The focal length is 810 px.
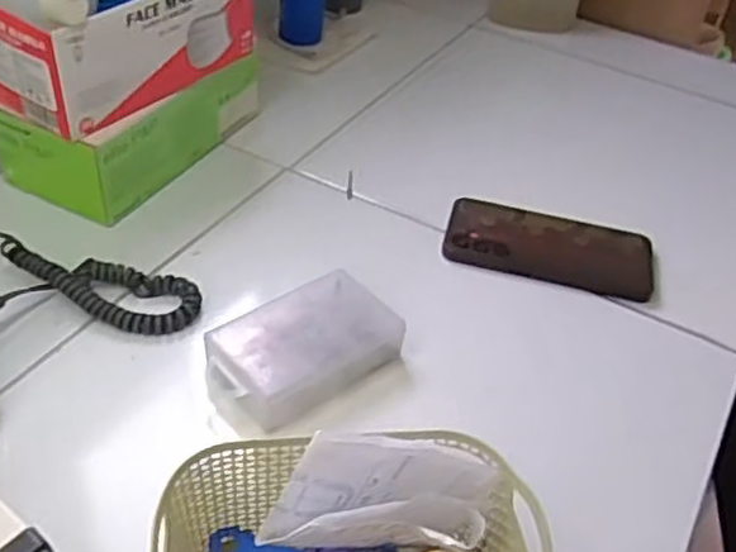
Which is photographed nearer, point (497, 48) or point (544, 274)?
point (544, 274)

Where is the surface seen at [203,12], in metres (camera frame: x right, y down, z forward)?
(-0.129, -0.207, 0.636)

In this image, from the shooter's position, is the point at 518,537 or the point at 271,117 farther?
the point at 271,117

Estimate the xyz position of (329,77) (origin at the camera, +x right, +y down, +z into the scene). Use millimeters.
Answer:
(-40, -205, 843)

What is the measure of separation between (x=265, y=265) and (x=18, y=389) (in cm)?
20.0

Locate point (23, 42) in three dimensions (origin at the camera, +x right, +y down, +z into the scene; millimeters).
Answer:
(-240, -163, 560)

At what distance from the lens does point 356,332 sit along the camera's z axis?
0.530 metres

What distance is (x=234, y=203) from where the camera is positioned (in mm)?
675

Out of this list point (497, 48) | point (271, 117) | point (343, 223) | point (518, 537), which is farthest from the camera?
point (497, 48)

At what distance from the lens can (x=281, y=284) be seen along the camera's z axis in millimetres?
612

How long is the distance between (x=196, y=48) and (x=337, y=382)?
30.9 centimetres

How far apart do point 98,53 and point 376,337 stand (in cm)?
28.1

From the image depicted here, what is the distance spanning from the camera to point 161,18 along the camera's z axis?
0.603 metres

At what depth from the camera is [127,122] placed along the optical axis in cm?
61.6

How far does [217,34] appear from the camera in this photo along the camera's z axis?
26.05 inches

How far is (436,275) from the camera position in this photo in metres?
0.631

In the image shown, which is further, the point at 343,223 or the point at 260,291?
the point at 343,223

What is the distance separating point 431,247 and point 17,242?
31.2 cm

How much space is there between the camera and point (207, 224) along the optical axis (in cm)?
65.0

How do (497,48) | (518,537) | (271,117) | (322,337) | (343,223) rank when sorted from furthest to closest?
1. (497,48)
2. (271,117)
3. (343,223)
4. (322,337)
5. (518,537)

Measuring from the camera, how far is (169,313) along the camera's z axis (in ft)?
1.825

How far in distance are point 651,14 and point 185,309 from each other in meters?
0.719

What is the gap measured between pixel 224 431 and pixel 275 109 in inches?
14.66
